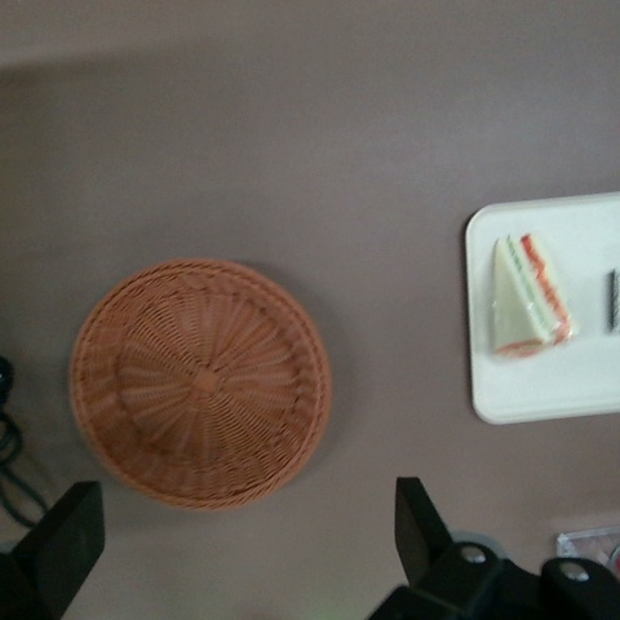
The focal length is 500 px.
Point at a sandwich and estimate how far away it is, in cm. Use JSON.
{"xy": [527, 295], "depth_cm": 60.5}
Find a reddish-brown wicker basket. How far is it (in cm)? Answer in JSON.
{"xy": [203, 382], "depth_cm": 60.5}
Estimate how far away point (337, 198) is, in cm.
58.5
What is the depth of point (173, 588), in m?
0.67
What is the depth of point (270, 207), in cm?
58.5
